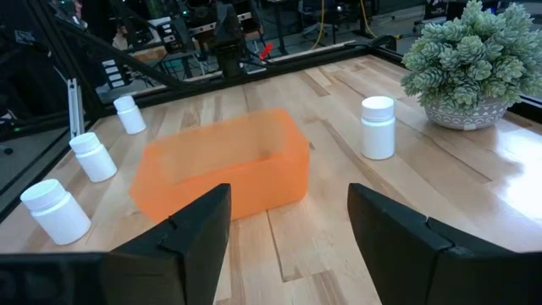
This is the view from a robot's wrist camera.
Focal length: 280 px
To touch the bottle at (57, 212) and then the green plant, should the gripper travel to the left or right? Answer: Right.
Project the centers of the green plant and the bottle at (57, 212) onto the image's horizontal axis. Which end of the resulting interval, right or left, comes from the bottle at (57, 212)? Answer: Left.
